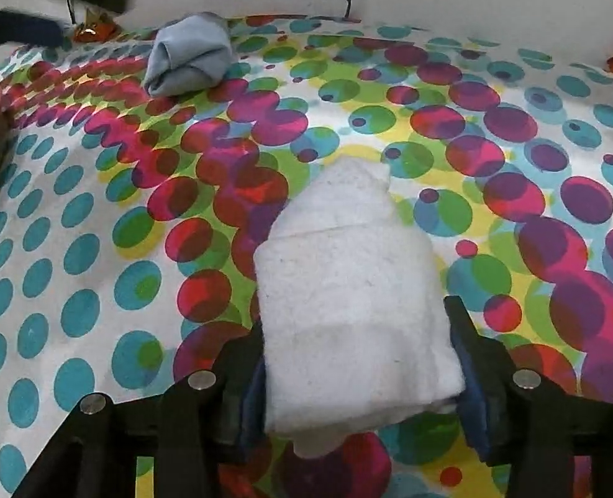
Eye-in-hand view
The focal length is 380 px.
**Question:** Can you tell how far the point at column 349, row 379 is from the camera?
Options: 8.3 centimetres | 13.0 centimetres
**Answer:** 8.3 centimetres

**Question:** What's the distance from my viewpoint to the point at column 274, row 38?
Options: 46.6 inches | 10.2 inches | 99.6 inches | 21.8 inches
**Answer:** 10.2 inches

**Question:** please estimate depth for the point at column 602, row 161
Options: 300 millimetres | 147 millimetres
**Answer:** 147 millimetres

